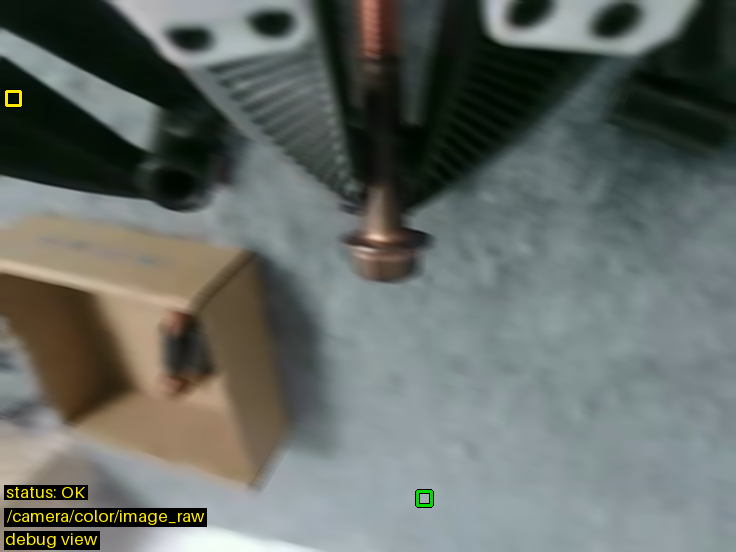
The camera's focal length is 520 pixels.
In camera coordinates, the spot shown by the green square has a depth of 35 cm.
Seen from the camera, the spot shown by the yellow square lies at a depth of 13 cm.
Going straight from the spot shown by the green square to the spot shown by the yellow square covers 32 cm.
